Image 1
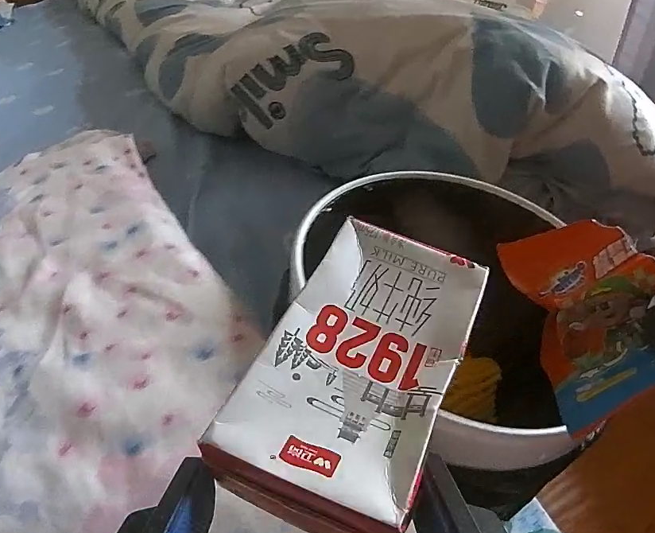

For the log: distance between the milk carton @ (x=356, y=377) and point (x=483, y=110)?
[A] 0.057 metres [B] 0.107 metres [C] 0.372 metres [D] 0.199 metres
C

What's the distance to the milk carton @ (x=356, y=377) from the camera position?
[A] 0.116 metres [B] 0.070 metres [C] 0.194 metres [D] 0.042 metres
A

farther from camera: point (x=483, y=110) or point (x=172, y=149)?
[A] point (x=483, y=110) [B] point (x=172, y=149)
B

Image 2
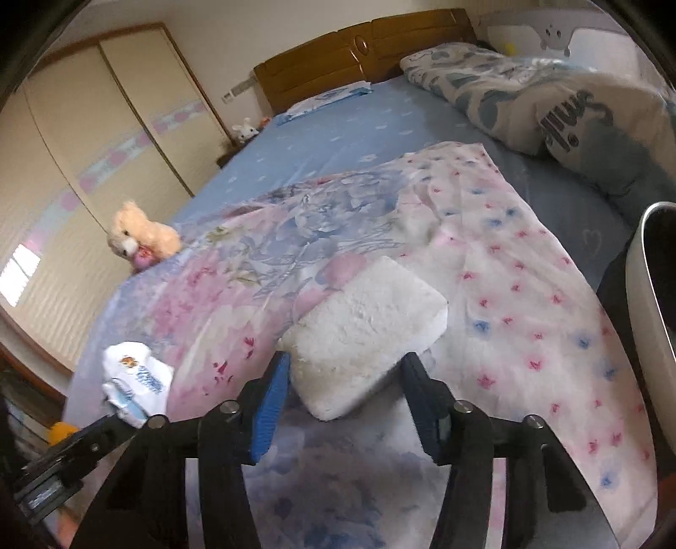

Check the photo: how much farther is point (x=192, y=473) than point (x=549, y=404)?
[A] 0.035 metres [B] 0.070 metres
A

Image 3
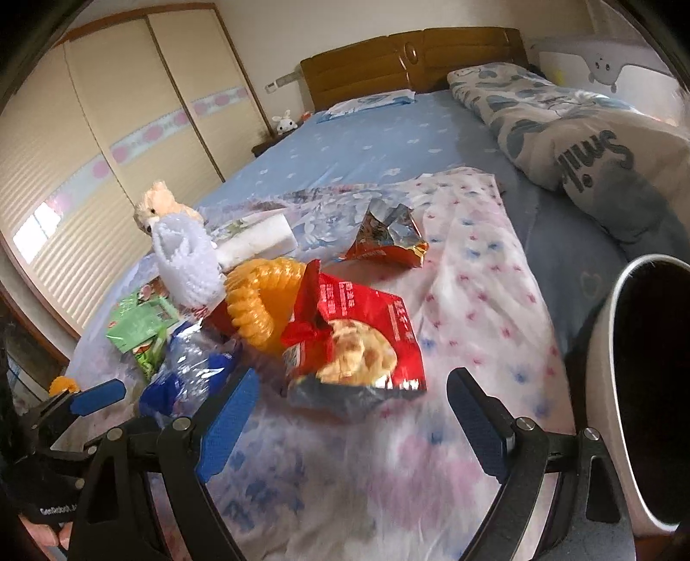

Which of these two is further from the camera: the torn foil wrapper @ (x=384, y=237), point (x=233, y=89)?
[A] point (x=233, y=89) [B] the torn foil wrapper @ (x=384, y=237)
A

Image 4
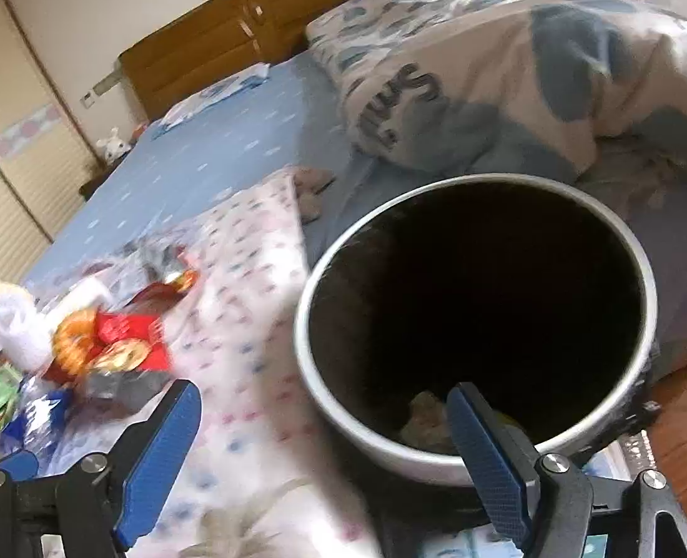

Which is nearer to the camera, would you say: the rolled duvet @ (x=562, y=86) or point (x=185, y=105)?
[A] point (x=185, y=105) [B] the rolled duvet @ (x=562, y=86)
B

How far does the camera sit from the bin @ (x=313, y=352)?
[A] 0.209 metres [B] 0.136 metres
A

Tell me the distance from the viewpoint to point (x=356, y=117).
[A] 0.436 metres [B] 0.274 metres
A

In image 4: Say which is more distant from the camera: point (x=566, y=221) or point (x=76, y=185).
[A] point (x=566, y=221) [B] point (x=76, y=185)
B

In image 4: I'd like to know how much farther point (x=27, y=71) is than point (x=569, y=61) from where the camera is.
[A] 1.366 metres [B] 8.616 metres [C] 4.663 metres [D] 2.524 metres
A

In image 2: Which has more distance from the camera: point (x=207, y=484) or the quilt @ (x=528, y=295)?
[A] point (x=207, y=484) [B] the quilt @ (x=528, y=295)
B

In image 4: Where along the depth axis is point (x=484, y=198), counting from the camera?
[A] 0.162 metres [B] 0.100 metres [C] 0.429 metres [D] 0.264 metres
D

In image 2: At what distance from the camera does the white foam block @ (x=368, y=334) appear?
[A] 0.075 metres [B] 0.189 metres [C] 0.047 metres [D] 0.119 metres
D

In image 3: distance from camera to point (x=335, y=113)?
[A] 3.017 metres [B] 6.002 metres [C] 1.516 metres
C

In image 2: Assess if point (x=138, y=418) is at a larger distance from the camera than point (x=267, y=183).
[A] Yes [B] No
B

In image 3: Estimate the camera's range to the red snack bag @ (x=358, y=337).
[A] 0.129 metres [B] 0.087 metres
A

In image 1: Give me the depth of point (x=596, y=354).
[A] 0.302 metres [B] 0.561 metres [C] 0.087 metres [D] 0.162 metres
D

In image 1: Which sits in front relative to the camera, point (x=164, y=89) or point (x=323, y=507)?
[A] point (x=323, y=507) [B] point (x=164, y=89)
A

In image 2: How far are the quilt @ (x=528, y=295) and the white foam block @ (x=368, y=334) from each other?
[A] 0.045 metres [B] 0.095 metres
B

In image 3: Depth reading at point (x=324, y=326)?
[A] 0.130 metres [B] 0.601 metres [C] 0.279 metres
A

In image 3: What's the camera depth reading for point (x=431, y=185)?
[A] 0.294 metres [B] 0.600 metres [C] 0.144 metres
A

